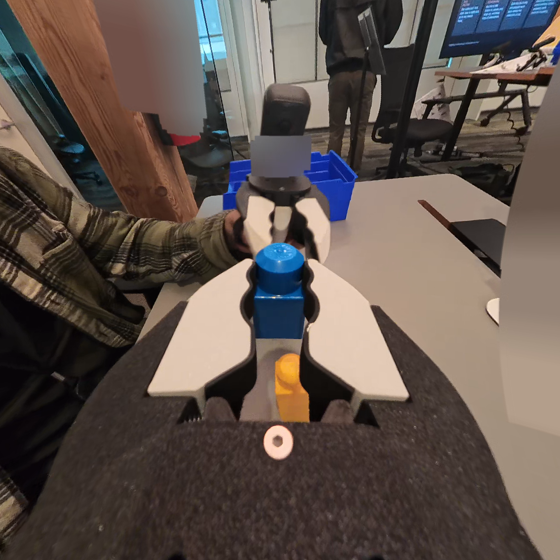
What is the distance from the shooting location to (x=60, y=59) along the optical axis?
53.2cm

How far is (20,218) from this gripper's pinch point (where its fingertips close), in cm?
36.0

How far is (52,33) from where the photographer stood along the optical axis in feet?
1.656

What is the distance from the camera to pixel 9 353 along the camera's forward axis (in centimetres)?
26.0

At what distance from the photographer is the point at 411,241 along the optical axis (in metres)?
0.477

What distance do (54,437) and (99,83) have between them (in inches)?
28.84

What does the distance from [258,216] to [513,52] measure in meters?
4.871

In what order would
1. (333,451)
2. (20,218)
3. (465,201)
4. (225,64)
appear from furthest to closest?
(225,64)
(465,201)
(20,218)
(333,451)

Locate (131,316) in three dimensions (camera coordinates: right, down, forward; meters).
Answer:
(-0.304, 0.074, 0.480)

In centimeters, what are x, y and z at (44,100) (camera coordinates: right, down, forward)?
(-293.6, -223.9, 292.5)

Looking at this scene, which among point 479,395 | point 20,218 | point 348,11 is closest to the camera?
point 479,395

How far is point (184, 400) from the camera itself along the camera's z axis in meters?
0.060

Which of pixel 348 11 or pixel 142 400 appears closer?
pixel 142 400

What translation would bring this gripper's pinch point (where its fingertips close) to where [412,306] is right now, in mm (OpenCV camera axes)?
(201, 50, 213)

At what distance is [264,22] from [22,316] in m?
5.040

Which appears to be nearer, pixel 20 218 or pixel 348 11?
pixel 20 218

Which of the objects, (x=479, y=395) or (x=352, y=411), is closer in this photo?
(x=352, y=411)

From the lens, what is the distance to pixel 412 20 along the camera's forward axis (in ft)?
12.203

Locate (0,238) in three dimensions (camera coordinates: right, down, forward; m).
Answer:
(-0.318, -0.048, 0.267)

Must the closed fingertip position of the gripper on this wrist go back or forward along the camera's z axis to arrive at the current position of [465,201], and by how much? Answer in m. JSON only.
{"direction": "forward", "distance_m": 0.435}

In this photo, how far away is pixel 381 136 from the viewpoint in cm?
216.3

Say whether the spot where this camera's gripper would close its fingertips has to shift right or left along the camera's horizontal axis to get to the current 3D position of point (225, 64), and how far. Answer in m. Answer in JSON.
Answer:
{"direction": "left", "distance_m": 0.880}

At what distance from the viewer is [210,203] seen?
69.5 centimetres

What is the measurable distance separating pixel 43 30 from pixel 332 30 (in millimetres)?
1979

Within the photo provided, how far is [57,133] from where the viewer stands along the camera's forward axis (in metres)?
3.087

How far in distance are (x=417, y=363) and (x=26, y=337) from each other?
1.311ft

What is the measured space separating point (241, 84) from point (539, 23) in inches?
154.29
